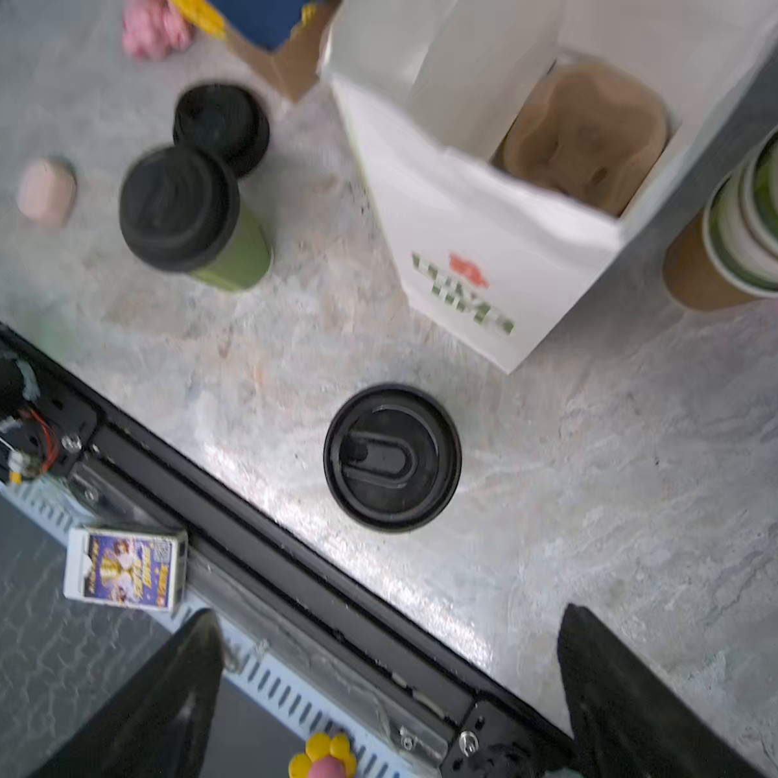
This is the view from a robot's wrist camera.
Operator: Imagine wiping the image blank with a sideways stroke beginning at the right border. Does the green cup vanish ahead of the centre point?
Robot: No
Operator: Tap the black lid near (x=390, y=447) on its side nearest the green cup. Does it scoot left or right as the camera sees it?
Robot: Right
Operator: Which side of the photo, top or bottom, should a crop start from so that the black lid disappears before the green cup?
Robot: Bottom
